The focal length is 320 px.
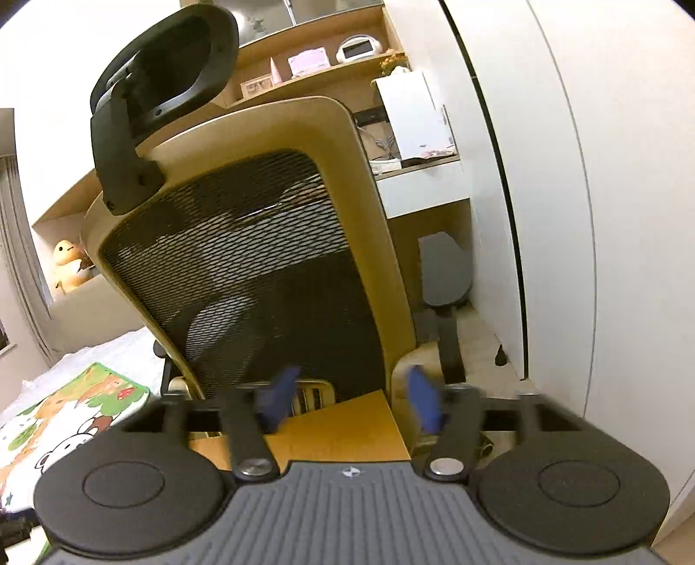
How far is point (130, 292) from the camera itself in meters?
0.435

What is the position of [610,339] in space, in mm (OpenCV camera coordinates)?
(496, 87, 473)

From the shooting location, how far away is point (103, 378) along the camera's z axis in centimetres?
75.7

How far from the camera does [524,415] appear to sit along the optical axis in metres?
0.071

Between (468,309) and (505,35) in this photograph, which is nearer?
(505,35)

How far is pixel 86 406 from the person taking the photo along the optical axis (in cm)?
59.5

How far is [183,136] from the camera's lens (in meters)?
0.249

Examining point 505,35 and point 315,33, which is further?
point 315,33

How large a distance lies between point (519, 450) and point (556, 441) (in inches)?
0.40

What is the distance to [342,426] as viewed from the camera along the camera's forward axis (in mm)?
379

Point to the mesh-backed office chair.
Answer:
[278,260]

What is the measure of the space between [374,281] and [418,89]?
1110mm

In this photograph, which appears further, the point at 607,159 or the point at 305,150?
the point at 607,159

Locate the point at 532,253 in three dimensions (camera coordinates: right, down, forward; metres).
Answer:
(0.476, -0.108, 0.758)

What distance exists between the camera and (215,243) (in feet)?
1.161

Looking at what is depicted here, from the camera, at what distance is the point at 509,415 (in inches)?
3.06

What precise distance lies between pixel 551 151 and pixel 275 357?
0.629 metres

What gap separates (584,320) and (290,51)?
1.757m
